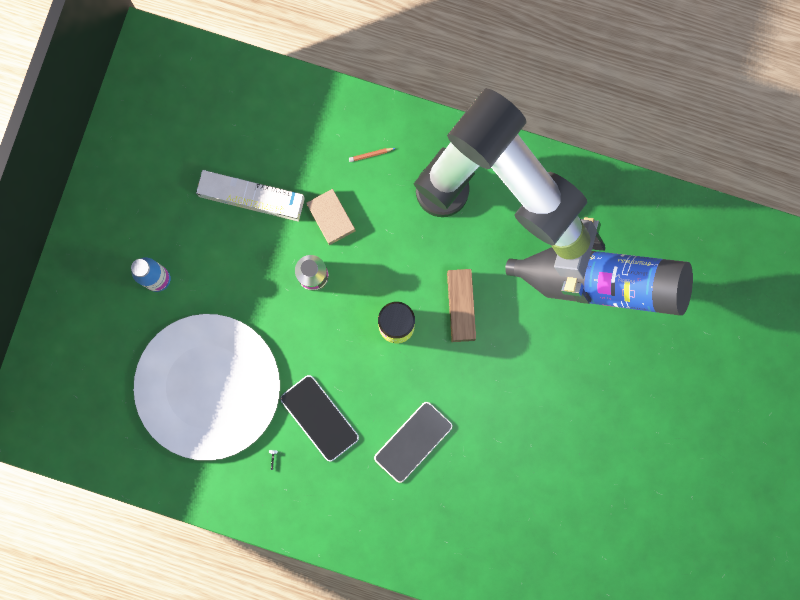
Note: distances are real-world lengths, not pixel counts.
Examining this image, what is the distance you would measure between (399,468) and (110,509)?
3.186 ft

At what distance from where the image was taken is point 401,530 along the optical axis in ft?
7.574

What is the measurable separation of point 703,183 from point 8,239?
1673 millimetres

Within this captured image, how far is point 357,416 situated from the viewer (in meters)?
2.331

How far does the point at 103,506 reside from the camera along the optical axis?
9.777 feet

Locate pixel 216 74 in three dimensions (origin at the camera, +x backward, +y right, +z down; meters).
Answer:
(-2.401, -0.349, -0.428)

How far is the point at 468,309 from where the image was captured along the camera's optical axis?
2.302 metres

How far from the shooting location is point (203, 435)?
91.35 inches

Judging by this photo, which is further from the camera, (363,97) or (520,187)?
(363,97)

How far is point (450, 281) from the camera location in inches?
90.86

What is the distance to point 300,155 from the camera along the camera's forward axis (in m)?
2.384

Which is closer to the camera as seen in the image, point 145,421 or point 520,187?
point 520,187

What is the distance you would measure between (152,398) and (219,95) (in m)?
0.584

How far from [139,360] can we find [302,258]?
0.359 m

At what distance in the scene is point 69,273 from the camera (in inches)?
92.95

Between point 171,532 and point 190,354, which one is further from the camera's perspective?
point 171,532

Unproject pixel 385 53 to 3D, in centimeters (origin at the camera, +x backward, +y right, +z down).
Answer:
(-309.6, -3.6, -60.4)

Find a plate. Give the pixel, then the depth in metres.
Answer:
[206,387], 2.333 metres
